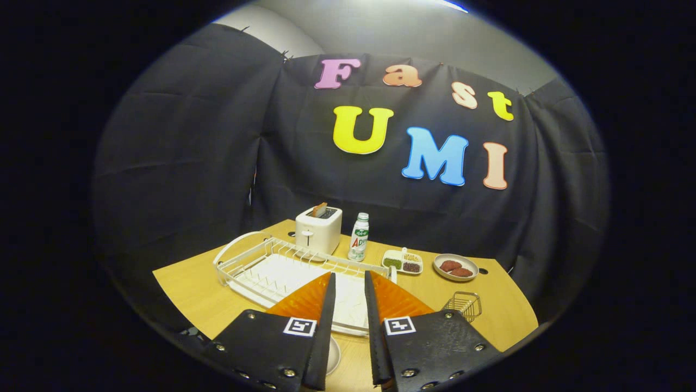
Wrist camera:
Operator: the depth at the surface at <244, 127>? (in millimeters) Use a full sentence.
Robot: The surface at <244, 127> sits 776 mm from the camera.
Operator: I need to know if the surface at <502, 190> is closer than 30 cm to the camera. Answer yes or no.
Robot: no
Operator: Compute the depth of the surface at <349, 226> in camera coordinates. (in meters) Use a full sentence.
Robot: The camera sees the surface at <349, 226> at a depth of 0.935 m.
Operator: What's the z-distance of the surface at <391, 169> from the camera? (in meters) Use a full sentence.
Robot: Measured from the camera, the surface at <391, 169> is 0.853 m away.
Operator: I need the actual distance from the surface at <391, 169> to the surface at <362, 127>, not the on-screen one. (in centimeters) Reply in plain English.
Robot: Straight-line distance, the surface at <391, 169> to the surface at <362, 127>: 29.9 cm.
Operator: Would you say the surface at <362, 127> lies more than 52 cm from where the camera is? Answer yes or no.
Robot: yes
